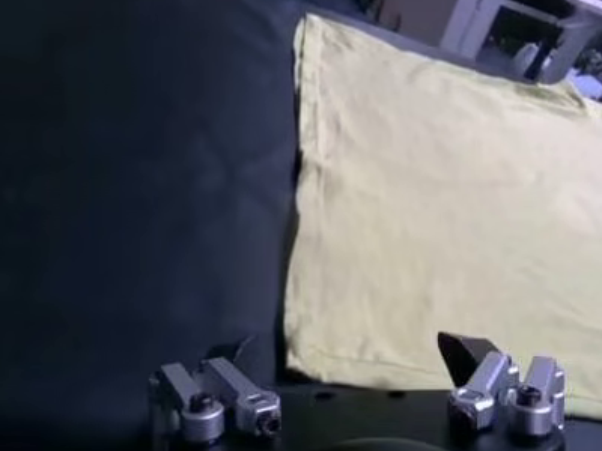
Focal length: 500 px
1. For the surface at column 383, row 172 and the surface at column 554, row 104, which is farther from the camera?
surface at column 554, row 104
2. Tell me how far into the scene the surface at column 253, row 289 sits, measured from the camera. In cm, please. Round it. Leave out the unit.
27
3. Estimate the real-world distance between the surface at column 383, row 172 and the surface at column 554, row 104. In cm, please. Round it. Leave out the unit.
36
